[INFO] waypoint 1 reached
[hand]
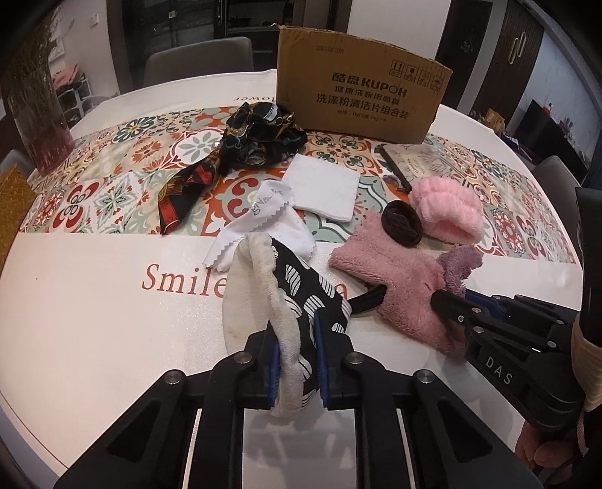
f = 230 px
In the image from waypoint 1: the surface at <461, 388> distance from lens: 13.6 centimetres
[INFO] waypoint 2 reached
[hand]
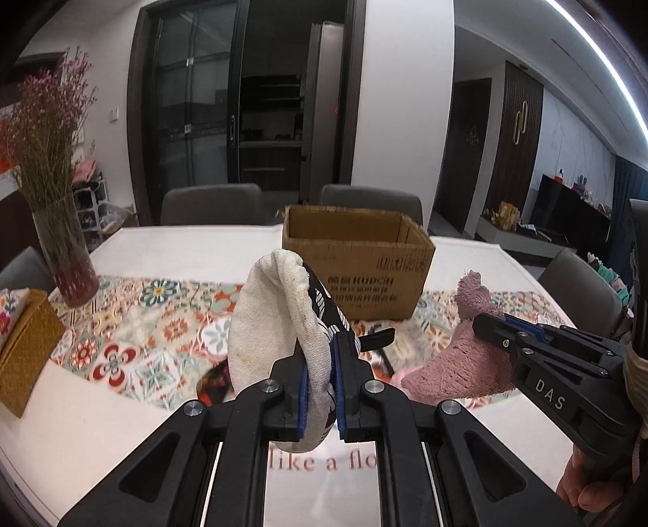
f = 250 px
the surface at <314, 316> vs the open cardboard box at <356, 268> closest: the surface at <314, 316>
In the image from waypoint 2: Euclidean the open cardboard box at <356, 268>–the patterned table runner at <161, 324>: 35.3 centimetres
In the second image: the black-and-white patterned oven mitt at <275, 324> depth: 12.3 centimetres
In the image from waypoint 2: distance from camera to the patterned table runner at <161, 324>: 37.6 centimetres
